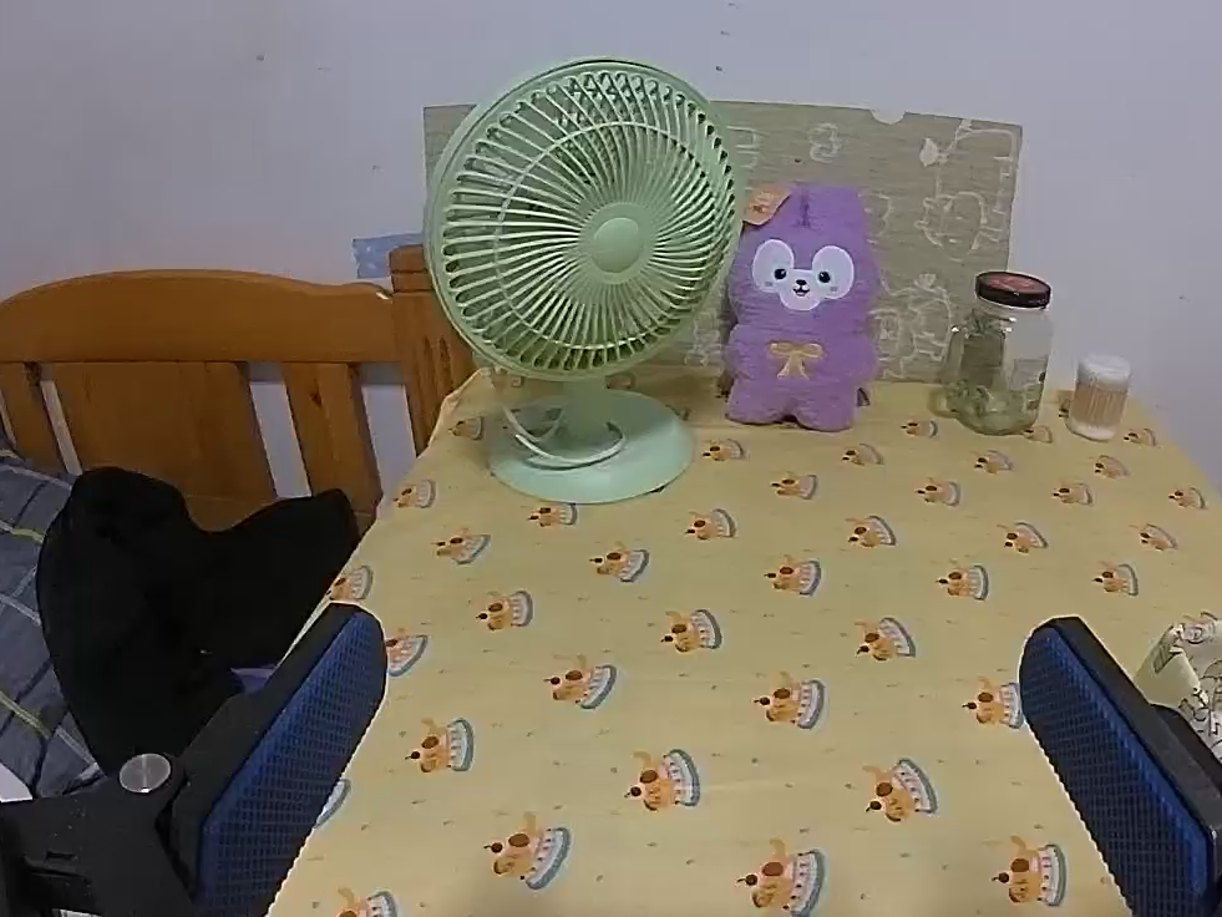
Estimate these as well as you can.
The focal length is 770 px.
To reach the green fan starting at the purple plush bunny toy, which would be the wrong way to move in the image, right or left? right
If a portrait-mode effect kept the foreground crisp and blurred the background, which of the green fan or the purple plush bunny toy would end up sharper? the green fan
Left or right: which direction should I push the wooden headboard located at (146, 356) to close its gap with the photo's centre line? right
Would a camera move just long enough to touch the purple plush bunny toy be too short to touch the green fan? no
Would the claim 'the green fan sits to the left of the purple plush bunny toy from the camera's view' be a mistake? no
